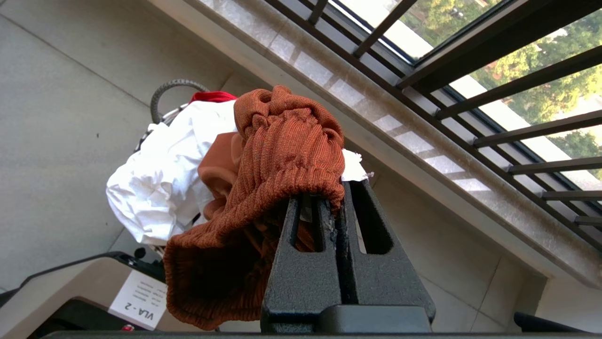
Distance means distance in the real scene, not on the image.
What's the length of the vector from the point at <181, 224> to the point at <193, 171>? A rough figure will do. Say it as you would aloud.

eleven centimetres

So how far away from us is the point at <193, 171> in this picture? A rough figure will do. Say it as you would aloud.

fifty-three centimetres

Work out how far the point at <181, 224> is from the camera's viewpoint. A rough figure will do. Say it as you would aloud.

fifty-seven centimetres

